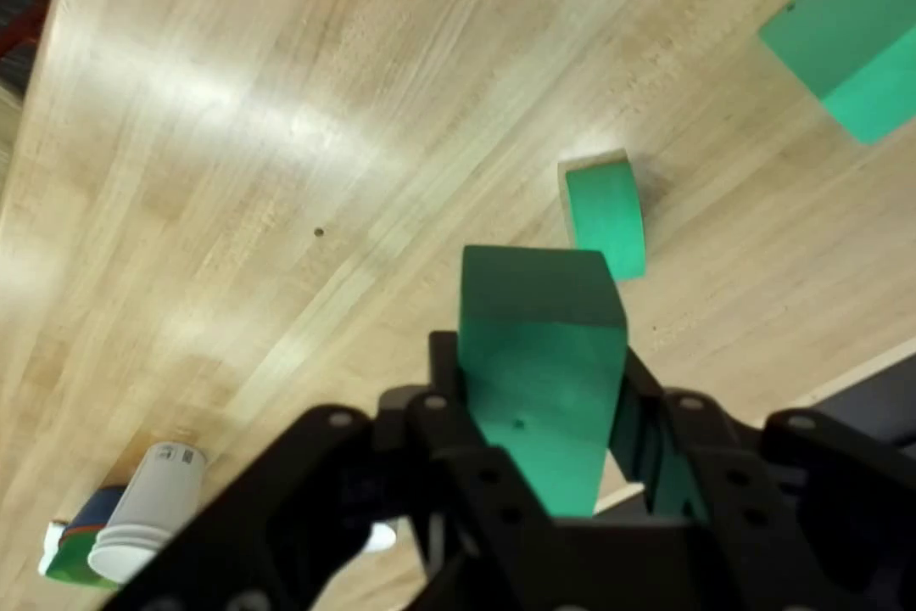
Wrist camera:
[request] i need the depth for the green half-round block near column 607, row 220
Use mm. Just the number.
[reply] 351
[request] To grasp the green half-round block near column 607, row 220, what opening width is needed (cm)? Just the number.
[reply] 3.9
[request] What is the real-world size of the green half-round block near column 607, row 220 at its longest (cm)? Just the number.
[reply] 7.4
